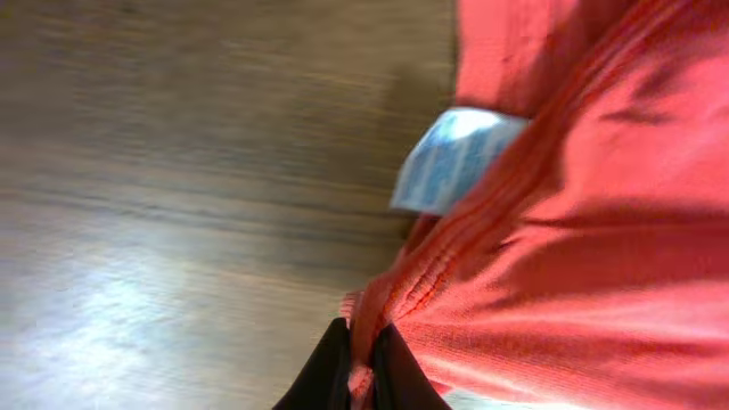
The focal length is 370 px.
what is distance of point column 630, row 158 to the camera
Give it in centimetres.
about 11.5 cm
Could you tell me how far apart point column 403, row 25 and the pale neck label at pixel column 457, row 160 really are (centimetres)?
about 4.3 cm
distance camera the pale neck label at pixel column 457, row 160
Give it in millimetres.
about 117 mm
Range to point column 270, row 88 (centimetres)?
about 11.4 cm
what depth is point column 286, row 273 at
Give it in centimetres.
about 13.2 cm
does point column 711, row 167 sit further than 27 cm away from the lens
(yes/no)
no
